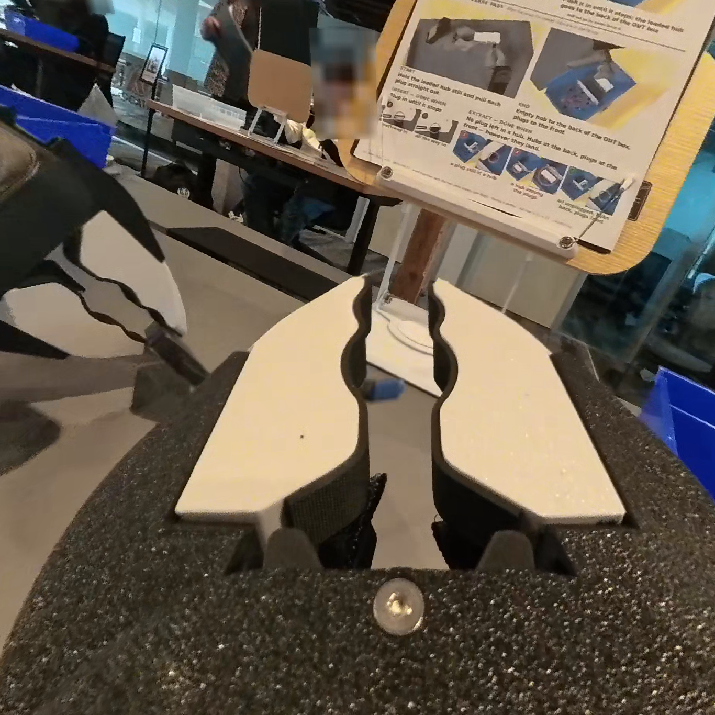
Pixel (x=606, y=476) has a depth from the camera of 66 millimetres.
Pixel (x=612, y=162) has a depth from the camera of 366 millimetres.
Pixel (x=498, y=622) has a depth from the camera of 49 millimetres.
Pixel (x=128, y=514) has a depth from the camera of 68 millimetres.
Pixel (x=313, y=237) has a depth from the camera of 3787 millimetres.
Pixel (x=530, y=505) has a depth from the camera of 63 millimetres.
Pixel (x=167, y=577) has a depth from the camera of 61 millimetres.
